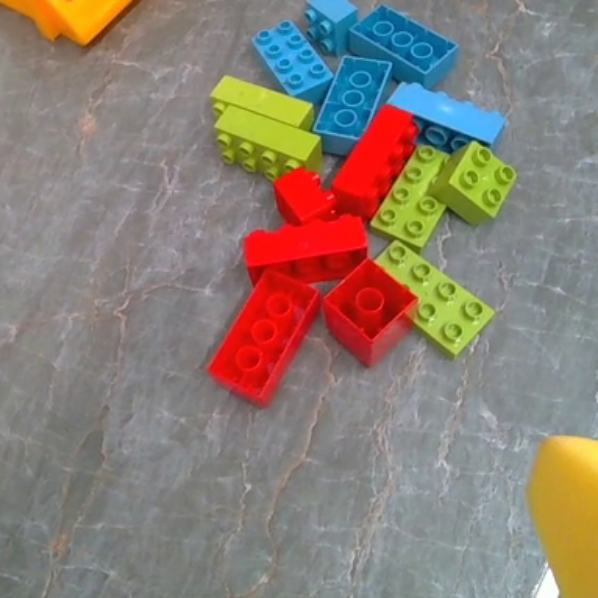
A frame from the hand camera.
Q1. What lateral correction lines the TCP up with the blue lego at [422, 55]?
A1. 12.6 cm right

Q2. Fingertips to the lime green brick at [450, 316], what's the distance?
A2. roughly 24.7 cm

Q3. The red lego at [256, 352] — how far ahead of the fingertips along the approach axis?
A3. roughly 18.5 cm

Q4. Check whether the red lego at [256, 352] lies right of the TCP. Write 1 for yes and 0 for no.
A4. 1

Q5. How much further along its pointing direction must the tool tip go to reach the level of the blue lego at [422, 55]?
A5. roughly 33.5 cm

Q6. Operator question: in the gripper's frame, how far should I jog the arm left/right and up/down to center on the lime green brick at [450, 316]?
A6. 11.5 cm right, then 10.0 cm down

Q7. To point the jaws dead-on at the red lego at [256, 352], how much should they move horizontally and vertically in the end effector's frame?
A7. 1.7 cm right, then 11.6 cm down

